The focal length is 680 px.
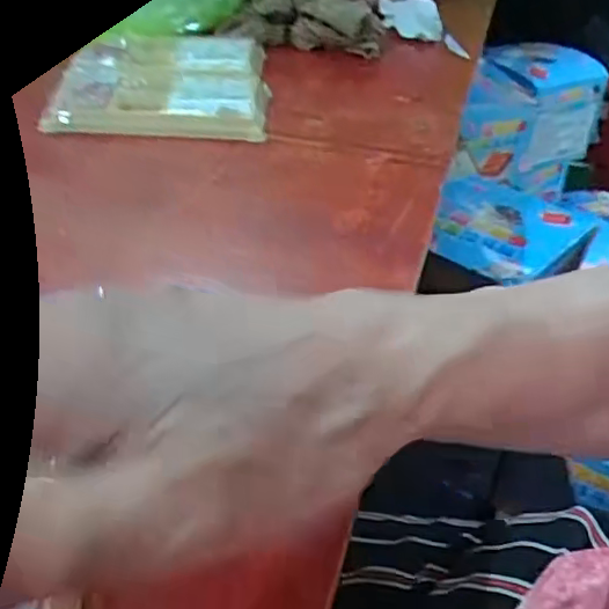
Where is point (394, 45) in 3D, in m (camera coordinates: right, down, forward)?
(0.075, -0.215, 0.566)

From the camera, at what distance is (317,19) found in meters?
0.529

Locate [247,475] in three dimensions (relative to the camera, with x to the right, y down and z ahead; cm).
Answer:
(-1.1, 3.3, 13.2)

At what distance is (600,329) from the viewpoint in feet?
0.700

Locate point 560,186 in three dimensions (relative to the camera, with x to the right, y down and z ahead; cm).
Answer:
(41.3, -18.9, 109.2)

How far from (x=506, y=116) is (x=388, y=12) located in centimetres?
31.7

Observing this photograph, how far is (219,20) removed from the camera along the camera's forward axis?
559mm

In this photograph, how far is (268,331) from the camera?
152 mm

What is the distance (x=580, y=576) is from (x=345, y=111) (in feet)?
1.021

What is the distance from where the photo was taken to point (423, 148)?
42.2cm

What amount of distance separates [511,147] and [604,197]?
36.2 centimetres

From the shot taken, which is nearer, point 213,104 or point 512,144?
point 213,104

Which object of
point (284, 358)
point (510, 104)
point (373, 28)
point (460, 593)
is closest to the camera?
point (284, 358)

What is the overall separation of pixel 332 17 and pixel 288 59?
1.80 inches

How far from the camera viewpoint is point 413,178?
396 mm

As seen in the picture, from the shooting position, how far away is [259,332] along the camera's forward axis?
0.495 feet

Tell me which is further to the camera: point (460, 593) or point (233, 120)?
point (233, 120)

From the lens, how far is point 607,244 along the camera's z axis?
0.645 m

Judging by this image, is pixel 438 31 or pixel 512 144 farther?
pixel 512 144

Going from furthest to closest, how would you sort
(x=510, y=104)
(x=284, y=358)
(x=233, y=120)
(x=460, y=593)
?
(x=510, y=104) > (x=233, y=120) > (x=460, y=593) > (x=284, y=358)

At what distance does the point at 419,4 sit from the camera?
0.581 m

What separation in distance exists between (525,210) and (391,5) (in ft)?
0.735
